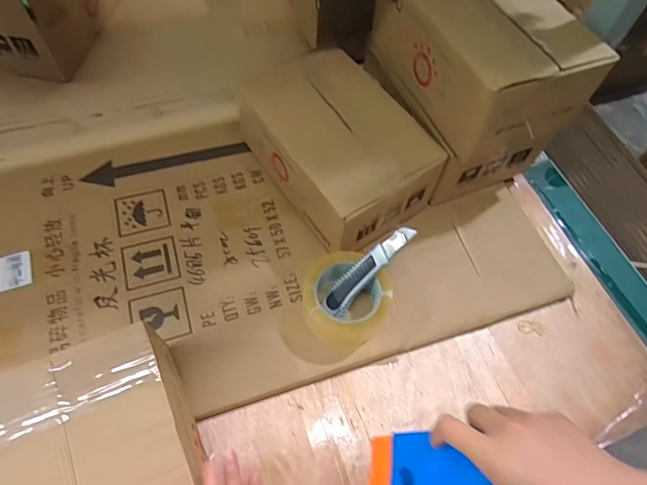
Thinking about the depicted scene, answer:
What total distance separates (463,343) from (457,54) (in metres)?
0.357

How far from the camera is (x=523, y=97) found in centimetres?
48.8

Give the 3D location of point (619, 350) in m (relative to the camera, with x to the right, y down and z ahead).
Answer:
(0.392, 0.144, 0.586)

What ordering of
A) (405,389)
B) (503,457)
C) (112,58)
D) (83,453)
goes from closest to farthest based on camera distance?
(503,457) → (83,453) → (405,389) → (112,58)

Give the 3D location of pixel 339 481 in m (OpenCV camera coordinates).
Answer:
(0.018, 0.267, 0.493)

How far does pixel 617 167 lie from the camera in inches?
34.84

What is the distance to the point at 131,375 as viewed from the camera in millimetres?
412

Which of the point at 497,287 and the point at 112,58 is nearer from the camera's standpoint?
the point at 497,287

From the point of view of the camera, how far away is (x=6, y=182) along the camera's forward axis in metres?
0.638

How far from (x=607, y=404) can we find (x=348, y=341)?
1.092ft

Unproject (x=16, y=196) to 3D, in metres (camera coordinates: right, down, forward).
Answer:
(-0.436, -0.066, 0.627)

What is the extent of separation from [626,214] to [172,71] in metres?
0.883

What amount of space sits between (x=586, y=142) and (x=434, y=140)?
0.534 metres

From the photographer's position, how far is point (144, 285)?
57.7cm

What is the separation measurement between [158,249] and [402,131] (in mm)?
364

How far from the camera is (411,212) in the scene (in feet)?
2.167

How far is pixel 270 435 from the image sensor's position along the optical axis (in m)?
0.513

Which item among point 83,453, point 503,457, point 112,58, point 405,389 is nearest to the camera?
point 503,457

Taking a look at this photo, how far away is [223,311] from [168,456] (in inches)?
8.03

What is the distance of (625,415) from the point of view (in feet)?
1.799

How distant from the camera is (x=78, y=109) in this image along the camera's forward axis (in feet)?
2.393

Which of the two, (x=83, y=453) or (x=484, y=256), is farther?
(x=484, y=256)

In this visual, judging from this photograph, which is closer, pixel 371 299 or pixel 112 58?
pixel 371 299
